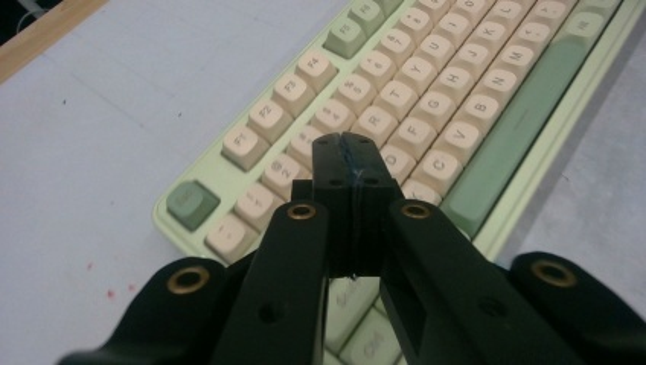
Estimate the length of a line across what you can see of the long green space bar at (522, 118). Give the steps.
Physical size ~ 1.8 cm
Edge pixels: (507, 108), (540, 130)
Apparent size = sqrt((540 - 507)**2 + (130 - 108)**2) = 40 px
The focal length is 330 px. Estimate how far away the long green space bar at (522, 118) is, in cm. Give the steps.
Depth = focal length * physical size / apparent size = 330 * 1.8 / 40 = 14.8 cm
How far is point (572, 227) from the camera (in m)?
0.15
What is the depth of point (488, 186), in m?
0.14
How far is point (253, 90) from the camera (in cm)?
22.7
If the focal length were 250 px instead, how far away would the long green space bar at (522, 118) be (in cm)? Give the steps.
Depth = focal length * physical size / apparent size = 250 * 1.8 / 40 = 11.2 cm
